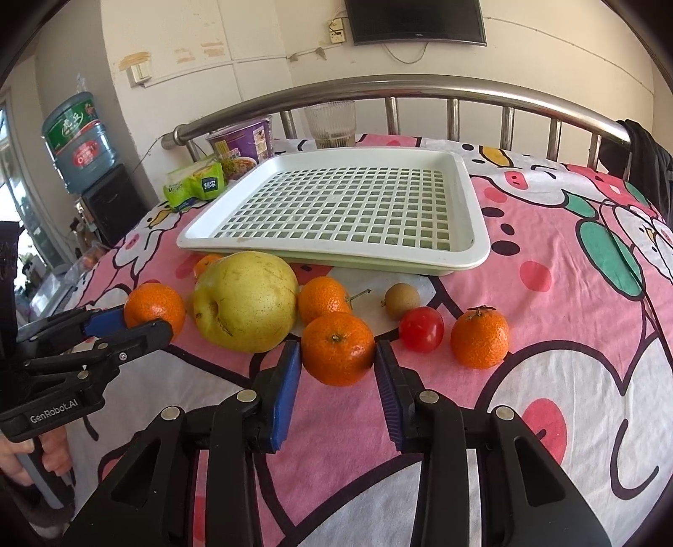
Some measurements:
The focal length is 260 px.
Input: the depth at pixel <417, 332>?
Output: Its depth is about 14.7 centimeters.
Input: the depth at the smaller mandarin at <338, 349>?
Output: Its depth is about 11.2 centimeters.
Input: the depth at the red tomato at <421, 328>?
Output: Its depth is about 14.6 centimeters.
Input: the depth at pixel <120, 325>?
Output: Its depth is about 14.2 centimeters.
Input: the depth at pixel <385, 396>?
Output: Its depth is about 9.5 centimeters.
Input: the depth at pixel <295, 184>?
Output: Its depth is about 35.0 centimeters.
